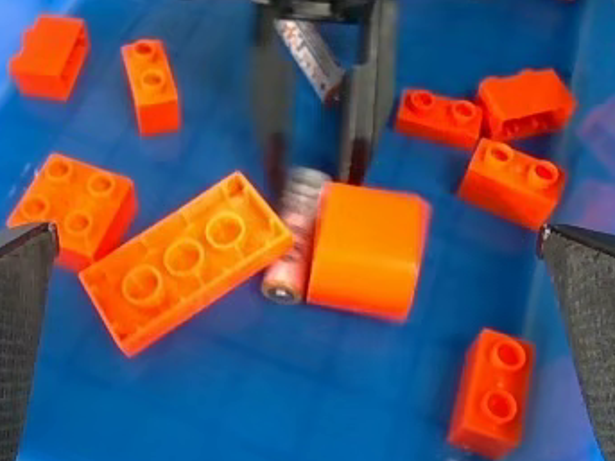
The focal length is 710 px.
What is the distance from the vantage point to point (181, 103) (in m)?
0.27

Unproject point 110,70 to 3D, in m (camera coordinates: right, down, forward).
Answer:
(-0.078, -0.063, 0.270)

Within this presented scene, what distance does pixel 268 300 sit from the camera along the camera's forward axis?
0.23 m

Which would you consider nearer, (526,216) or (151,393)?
(151,393)

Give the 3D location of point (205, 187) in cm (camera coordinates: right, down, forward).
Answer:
(-3.6, -1.5, 24.7)

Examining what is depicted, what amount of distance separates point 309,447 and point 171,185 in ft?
0.33

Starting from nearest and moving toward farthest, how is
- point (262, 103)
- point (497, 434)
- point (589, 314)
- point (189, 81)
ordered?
point (589, 314)
point (497, 434)
point (262, 103)
point (189, 81)

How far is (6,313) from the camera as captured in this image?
3.15 inches

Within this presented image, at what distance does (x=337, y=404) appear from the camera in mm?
215

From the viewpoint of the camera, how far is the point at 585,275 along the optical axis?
95 mm

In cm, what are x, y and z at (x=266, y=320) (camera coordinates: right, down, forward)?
(-1.3, 2.8, 22.5)

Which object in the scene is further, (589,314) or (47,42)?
(47,42)

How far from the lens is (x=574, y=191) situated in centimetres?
23.2

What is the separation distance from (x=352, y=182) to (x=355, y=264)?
0.145ft

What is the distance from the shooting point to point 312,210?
8.98 inches

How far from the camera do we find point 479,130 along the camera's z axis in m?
0.26

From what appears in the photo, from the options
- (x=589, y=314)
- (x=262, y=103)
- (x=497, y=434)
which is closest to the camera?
(x=589, y=314)

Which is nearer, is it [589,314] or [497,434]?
[589,314]

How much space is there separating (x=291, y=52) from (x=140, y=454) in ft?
0.52

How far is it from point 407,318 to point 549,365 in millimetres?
46

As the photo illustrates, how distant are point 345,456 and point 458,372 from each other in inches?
1.72

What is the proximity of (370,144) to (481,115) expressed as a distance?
0.166ft

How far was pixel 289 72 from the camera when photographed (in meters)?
0.23
